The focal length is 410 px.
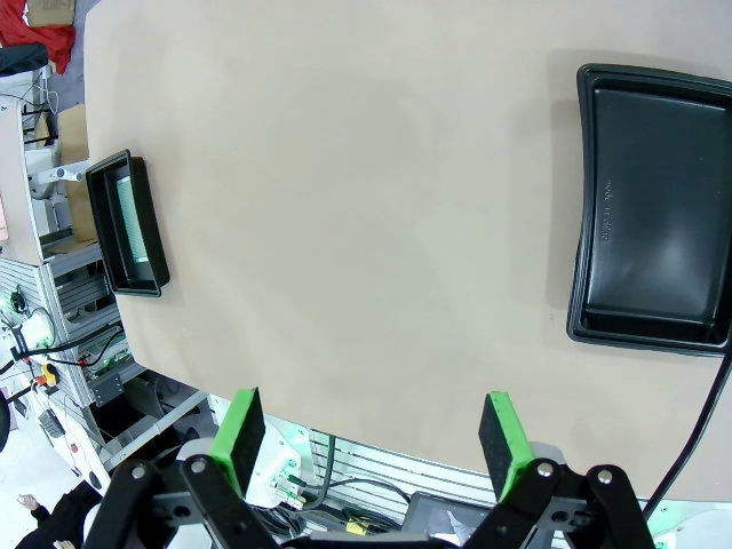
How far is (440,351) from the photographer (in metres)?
0.354

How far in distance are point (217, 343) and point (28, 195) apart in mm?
1143

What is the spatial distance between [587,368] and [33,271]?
5.354 ft

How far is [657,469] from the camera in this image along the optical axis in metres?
0.290

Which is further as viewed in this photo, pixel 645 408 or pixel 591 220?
pixel 645 408

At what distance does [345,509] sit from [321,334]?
493 millimetres

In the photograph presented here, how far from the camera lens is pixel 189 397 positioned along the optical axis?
2149 mm

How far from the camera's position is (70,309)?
5.499ft

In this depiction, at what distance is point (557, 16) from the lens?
221 millimetres

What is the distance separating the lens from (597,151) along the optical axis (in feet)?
0.794

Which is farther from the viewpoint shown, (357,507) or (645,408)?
(357,507)

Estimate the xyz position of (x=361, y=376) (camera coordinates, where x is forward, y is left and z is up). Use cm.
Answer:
(40.4, 0.5, -9.2)

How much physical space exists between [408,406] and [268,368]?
174 mm

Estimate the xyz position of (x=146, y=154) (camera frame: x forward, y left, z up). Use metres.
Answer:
(0.441, 0.275, 0.162)

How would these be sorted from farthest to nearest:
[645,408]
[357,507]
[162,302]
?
[357,507] → [162,302] → [645,408]

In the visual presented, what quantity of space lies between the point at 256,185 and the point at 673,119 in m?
0.363

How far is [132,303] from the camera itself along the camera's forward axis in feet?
1.843

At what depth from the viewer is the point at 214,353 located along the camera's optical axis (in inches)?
19.76

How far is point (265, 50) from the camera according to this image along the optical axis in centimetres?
32.7

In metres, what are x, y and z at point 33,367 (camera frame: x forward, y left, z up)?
(1.448, 1.582, -0.391)

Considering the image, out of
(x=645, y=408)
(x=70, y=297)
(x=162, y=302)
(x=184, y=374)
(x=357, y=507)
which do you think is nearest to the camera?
(x=645, y=408)

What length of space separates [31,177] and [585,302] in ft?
5.285

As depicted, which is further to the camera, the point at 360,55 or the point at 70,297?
the point at 70,297
